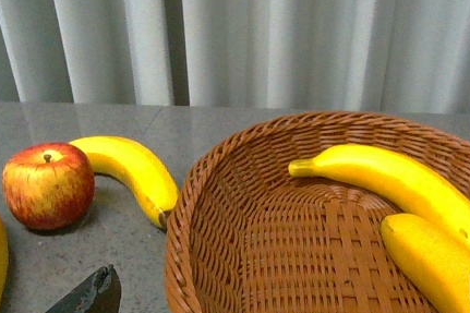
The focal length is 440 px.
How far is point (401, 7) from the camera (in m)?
0.595
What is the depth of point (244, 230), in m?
0.355
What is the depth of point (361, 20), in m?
0.583
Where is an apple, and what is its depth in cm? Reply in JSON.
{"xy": [48, 177], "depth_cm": 34.4}
